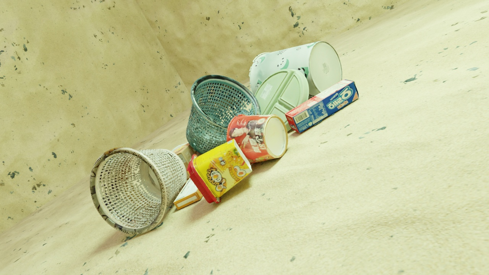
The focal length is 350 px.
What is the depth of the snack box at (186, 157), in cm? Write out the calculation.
Edges: (172, 149), (186, 168)
Physical size: about 7.9 cm
Apparent size = sqrt((186 - 172)^2 + (168 - 149)^2) = 24 px
Depth = focal length * physical size / apparent size = 350 * 7.9 / 24 = 115.2 cm
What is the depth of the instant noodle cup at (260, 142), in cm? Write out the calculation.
Edges: (226, 138), (287, 138)
Physical size: about 15.7 cm
Apparent size = 287 - 226 = 61 px
Depth = focal length * physical size / apparent size = 350 * 15.7 / 61 = 90.1 cm
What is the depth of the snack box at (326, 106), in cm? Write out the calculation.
Edges: (289, 125), (355, 86)
Physical size: about 21.5 cm
Apparent size = sqrt((355 - 289)^2 + (125 - 86)^2) = 77 px
Depth = focal length * physical size / apparent size = 350 * 21.5 / 77 = 97.7 cm
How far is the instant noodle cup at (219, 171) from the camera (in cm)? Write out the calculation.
Edges: (195, 185), (242, 152)
Physical size: about 13.6 cm
Apparent size = sqrt((242 - 195)^2 + (185 - 152)^2) = 57 px
Depth = focal length * physical size / apparent size = 350 * 13.6 / 57 = 83.5 cm
